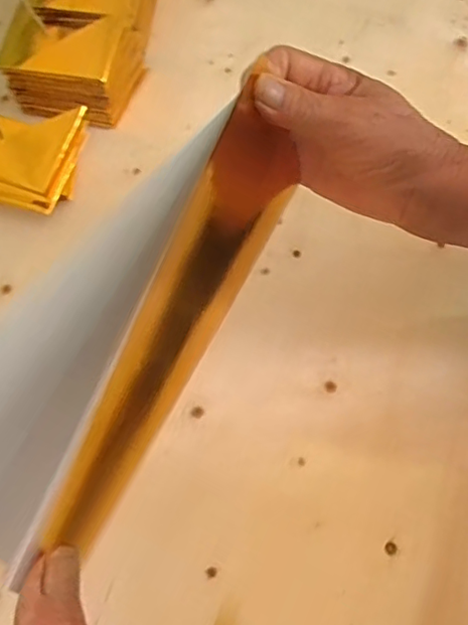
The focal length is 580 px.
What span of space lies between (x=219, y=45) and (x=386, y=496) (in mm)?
431

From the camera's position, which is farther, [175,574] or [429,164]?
[175,574]

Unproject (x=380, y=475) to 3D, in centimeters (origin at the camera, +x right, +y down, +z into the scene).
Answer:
(9.3, 10.2, 36.9)

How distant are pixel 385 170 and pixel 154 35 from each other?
353mm

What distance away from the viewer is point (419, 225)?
33.0 centimetres

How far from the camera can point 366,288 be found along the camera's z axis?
42.9 centimetres

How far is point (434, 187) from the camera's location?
11.90 inches

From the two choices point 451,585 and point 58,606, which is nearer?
point 58,606

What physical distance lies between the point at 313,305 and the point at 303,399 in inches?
2.86

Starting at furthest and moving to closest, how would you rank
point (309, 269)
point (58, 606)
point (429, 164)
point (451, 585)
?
point (309, 269), point (451, 585), point (429, 164), point (58, 606)

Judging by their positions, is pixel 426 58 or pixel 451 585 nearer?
pixel 451 585

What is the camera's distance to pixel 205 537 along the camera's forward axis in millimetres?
366

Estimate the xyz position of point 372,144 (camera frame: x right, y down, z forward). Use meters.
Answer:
(0.071, -0.086, 0.290)

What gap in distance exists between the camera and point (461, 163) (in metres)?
0.299

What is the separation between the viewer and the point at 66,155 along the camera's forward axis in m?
0.460

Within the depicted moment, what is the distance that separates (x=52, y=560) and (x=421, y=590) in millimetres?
227

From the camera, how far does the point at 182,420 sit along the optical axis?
39.7 cm

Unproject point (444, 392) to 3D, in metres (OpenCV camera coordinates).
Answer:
(0.141, 0.053, 0.388)

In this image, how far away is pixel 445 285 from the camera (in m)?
0.419

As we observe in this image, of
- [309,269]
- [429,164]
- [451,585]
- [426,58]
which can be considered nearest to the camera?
[429,164]

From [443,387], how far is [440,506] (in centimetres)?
7.6

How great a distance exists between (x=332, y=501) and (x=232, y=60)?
1.317ft

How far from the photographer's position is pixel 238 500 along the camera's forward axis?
37.2cm
